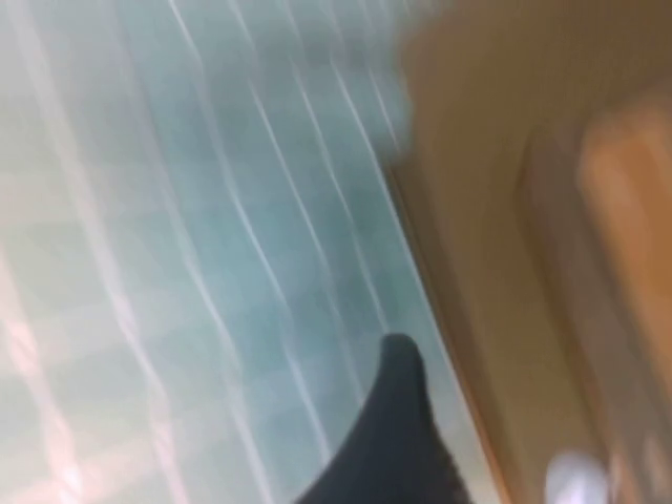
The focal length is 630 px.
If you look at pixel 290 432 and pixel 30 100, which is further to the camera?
pixel 290 432

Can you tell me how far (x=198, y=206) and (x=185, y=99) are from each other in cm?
5.5

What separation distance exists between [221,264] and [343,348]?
8.7cm

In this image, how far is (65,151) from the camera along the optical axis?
0.26 meters

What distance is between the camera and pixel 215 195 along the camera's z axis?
0.31 metres

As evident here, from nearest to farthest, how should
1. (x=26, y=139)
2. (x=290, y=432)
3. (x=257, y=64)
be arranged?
(x=26, y=139)
(x=290, y=432)
(x=257, y=64)

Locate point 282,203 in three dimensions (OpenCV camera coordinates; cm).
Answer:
(-2.4, -3.0, 34.3)

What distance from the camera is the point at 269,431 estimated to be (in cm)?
29.3

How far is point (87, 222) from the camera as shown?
25.8 centimetres

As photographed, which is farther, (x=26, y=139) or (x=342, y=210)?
(x=342, y=210)

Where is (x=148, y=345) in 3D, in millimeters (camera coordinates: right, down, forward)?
(-74, 36, 263)

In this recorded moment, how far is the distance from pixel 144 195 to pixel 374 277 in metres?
0.15

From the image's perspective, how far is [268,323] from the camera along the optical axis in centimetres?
31.1

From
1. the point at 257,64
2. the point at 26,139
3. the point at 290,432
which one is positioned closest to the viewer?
the point at 26,139

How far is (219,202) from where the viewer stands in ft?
1.02

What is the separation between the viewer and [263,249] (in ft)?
1.06

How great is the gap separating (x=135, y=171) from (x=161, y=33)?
0.257ft

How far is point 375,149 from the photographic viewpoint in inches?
16.53

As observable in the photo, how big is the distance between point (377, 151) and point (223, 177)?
138 millimetres

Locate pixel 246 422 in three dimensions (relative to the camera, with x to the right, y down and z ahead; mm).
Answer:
(-36, 74, 285)

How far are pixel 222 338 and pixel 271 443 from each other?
0.175ft

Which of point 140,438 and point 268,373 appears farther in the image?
point 268,373

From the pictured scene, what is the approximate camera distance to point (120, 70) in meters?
0.29
